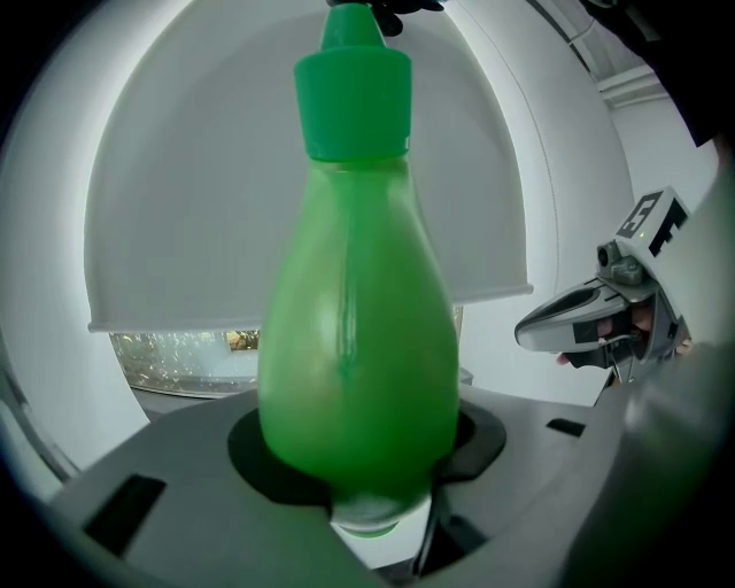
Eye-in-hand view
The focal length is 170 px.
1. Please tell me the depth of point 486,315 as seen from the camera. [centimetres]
37.8
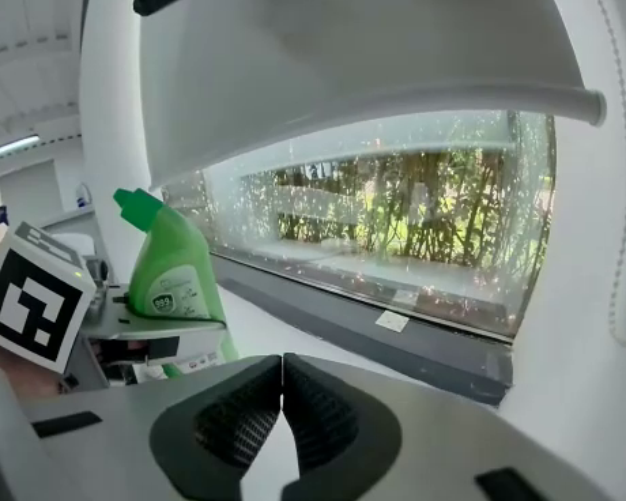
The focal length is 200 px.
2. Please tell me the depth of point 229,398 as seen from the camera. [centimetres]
6.2
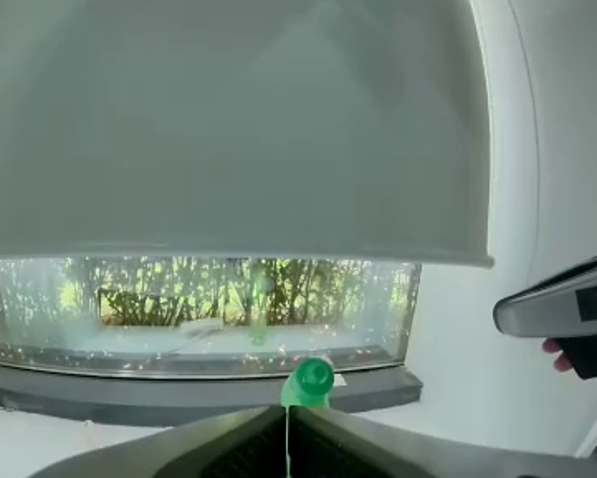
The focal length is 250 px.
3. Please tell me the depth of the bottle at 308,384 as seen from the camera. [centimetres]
15.6
